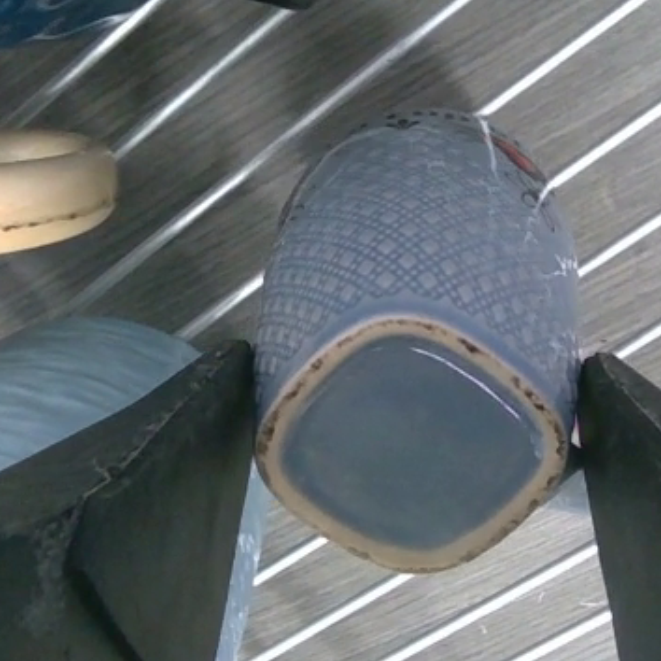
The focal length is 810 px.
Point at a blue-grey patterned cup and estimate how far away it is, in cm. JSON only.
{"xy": [417, 346], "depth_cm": 11.8}
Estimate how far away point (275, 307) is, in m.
0.136
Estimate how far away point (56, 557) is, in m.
0.069
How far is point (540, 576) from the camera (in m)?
0.283
